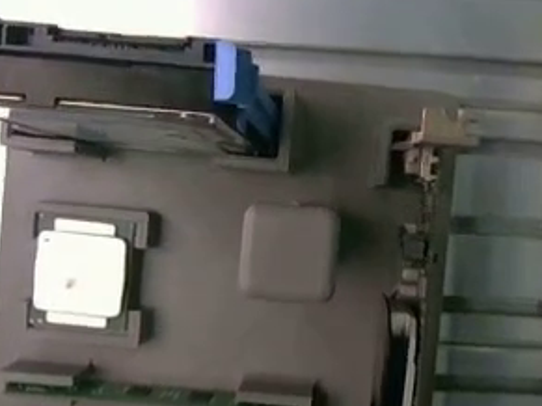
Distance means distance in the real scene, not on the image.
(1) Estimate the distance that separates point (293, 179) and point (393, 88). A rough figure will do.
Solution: Approximately 7 centimetres.
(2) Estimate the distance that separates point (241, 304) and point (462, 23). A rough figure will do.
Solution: Approximately 18 centimetres.
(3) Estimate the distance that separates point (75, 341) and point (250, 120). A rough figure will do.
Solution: Approximately 16 centimetres.
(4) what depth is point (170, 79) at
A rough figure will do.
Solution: 22 centimetres, roughly.
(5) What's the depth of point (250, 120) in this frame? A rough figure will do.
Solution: 26 centimetres, roughly.
